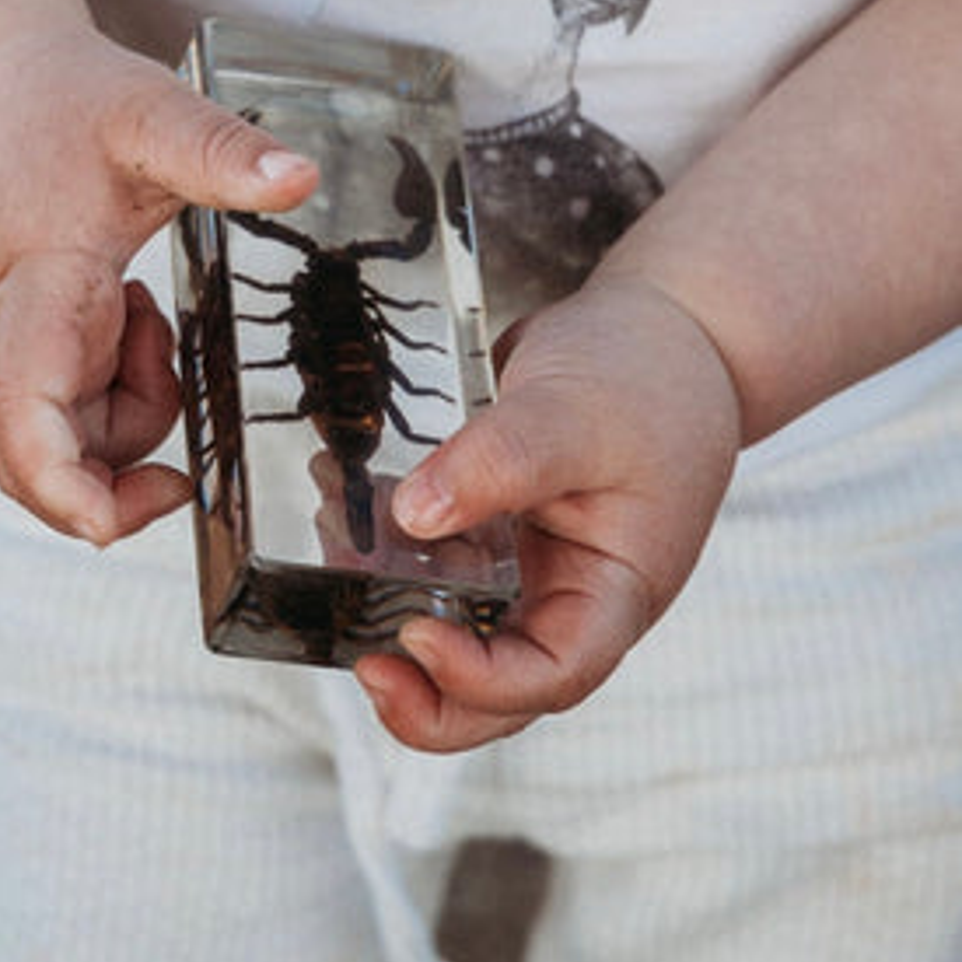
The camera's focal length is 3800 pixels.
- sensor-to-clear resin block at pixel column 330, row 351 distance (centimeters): 64.2
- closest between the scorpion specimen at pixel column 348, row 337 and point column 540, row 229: scorpion specimen at pixel column 348, row 337
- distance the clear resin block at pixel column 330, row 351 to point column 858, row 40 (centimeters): 14.1
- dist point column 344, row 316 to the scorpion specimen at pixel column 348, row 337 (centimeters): 0.5
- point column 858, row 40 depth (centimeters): 72.3
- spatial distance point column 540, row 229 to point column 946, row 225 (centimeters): 8.4
